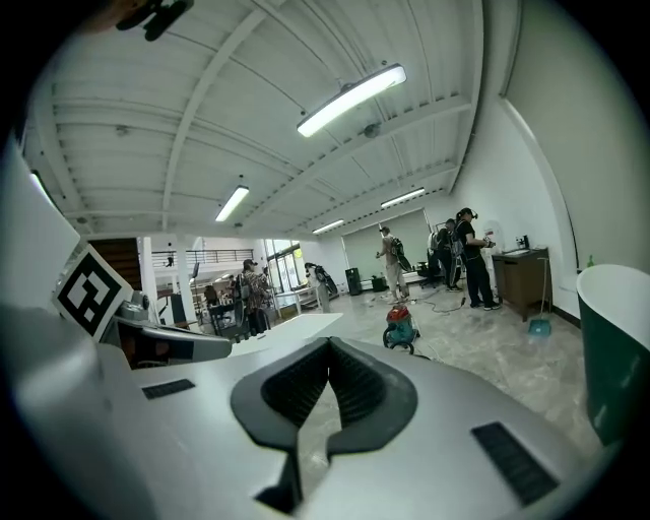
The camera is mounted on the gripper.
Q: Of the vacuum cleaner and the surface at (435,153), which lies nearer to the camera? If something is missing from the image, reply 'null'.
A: The vacuum cleaner is closer to the camera.
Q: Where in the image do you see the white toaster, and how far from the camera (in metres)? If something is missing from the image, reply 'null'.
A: null
